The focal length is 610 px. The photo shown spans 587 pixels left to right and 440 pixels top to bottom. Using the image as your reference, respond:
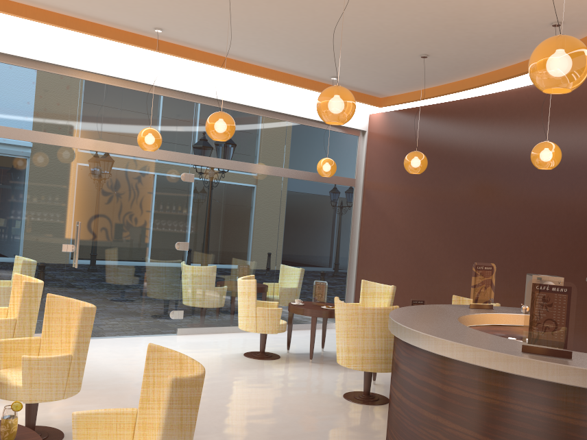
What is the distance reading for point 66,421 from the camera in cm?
488

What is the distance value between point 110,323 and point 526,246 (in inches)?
220

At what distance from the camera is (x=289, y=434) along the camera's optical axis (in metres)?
4.97

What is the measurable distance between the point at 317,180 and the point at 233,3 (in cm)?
423

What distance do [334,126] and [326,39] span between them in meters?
3.07

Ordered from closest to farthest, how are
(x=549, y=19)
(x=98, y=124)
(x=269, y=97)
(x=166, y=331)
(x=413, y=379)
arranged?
(x=413, y=379) → (x=549, y=19) → (x=98, y=124) → (x=166, y=331) → (x=269, y=97)

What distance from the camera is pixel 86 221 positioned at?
8033mm

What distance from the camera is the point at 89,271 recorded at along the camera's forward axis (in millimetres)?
8080

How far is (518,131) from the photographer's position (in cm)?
805

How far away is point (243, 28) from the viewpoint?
724 centimetres

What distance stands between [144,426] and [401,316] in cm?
211

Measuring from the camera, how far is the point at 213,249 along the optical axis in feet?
30.0

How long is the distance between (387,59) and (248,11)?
2.19m

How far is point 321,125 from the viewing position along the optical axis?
10.2 meters

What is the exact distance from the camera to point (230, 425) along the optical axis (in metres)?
5.08

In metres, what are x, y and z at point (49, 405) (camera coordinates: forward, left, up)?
(5.24, 2.11, -1.60)

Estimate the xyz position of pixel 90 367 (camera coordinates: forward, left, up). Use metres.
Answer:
(6.65, 2.21, -1.61)

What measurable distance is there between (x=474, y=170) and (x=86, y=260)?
5.51 meters

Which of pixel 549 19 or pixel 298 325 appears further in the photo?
pixel 298 325

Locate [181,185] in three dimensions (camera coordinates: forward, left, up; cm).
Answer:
(880, 162, 50)

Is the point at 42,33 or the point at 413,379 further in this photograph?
the point at 42,33

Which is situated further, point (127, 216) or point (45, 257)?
point (127, 216)

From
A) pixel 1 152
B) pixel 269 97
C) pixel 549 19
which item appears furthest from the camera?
pixel 269 97
